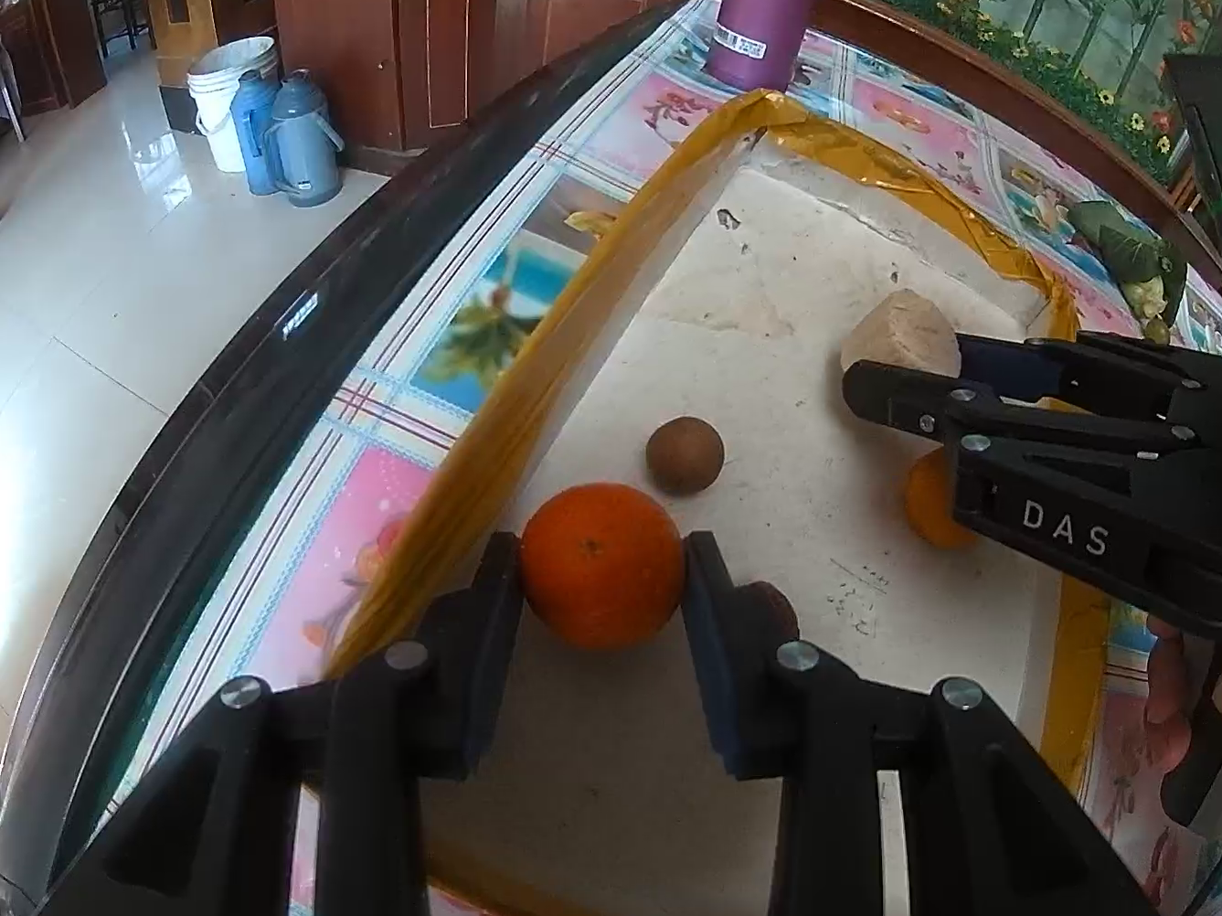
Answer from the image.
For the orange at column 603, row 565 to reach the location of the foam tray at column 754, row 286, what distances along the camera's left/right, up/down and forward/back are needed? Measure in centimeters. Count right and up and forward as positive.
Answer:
5.9, 7.5, 10.9
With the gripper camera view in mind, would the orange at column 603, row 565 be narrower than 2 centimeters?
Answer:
no
